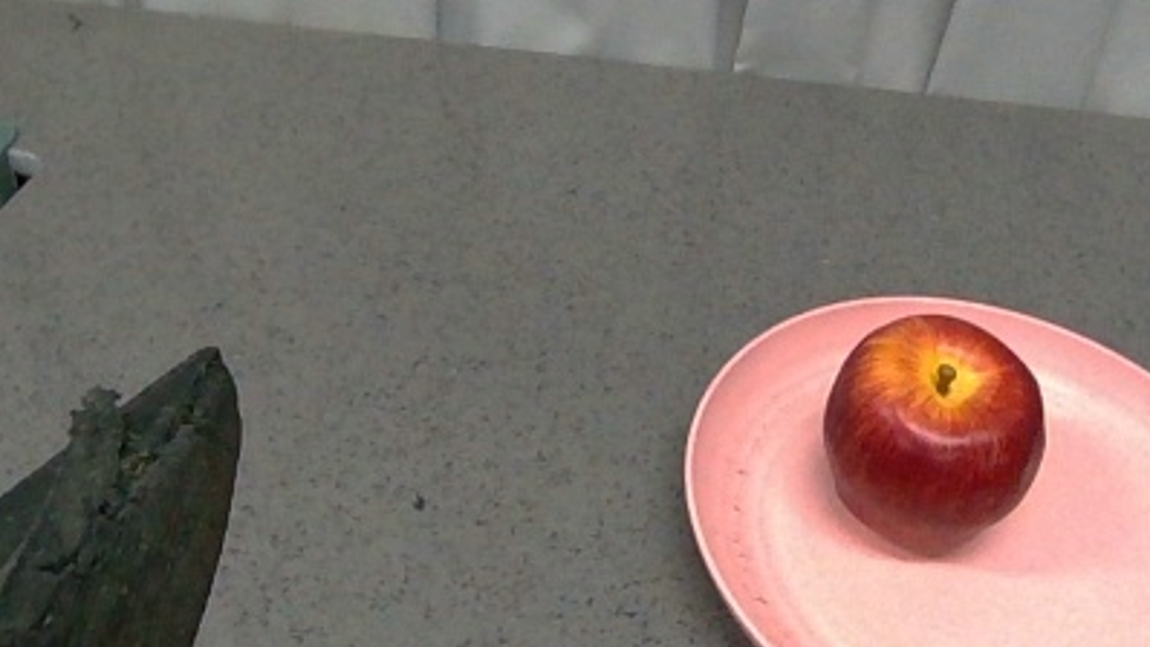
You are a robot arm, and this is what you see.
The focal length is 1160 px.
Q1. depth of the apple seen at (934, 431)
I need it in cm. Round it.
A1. 40 cm.

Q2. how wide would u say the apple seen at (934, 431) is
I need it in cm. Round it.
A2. 8 cm.

